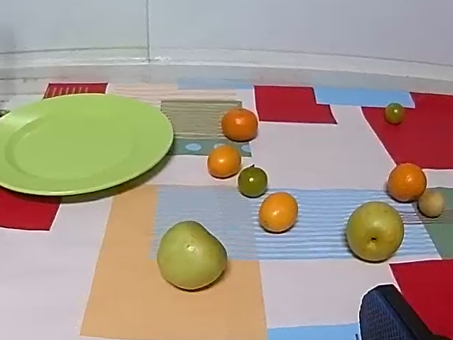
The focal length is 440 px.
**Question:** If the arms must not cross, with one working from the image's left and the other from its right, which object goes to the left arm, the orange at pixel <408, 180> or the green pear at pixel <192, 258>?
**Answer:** the green pear

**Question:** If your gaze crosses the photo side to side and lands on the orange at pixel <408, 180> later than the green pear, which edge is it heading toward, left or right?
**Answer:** right

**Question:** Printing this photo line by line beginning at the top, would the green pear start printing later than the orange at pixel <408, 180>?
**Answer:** yes

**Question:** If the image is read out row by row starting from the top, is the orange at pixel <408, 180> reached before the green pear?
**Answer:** yes

